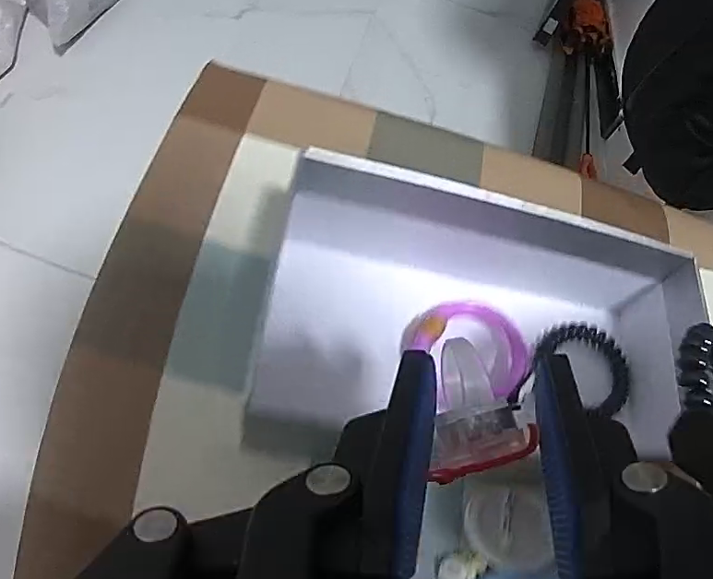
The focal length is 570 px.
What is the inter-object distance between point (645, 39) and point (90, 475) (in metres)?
0.673

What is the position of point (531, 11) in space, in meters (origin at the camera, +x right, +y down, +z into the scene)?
(0.370, -0.617, 1.108)

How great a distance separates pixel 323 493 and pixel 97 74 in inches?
35.03

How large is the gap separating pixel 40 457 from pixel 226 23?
87.1 cm

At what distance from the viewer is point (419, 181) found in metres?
0.210

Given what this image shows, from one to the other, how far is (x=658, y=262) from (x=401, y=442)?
0.646 ft

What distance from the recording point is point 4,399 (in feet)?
1.889

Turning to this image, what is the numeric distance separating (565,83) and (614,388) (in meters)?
0.885

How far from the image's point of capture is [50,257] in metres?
0.659

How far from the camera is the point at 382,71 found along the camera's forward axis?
0.917m

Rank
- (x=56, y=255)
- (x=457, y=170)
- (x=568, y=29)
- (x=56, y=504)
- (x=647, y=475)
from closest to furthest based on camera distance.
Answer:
1. (x=647, y=475)
2. (x=56, y=504)
3. (x=457, y=170)
4. (x=56, y=255)
5. (x=568, y=29)

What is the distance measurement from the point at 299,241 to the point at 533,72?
927 millimetres

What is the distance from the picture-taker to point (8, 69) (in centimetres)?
74.7

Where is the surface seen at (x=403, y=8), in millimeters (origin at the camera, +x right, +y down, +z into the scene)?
(74, -541, 1007)

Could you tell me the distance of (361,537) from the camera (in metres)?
0.075

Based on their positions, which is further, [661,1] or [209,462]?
[661,1]

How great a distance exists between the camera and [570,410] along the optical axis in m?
0.094

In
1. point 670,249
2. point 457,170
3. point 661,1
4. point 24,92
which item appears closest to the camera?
point 670,249

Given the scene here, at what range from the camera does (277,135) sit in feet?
0.919

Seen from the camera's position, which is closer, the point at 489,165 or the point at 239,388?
the point at 239,388

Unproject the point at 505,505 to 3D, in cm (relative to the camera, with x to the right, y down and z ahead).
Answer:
(5.8, 9.2, 22.1)

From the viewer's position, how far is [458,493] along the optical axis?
0.223 metres
